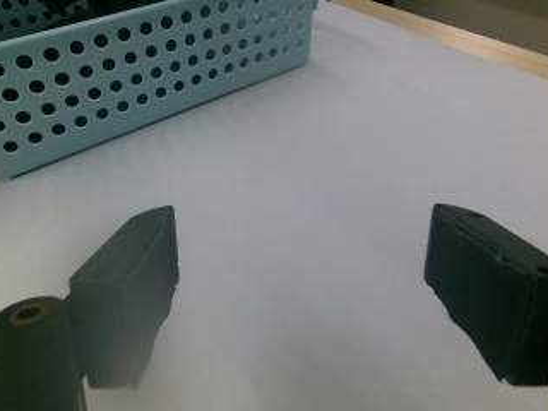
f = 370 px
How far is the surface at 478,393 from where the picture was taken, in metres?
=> 0.147 metres
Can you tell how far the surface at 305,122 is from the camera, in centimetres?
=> 28.3 centimetres
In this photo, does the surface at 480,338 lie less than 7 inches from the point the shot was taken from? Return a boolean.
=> true
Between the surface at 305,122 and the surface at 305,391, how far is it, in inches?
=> 7.6 inches
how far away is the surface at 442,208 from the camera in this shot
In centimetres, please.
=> 9.4 centimetres
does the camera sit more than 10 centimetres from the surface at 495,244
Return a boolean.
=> false
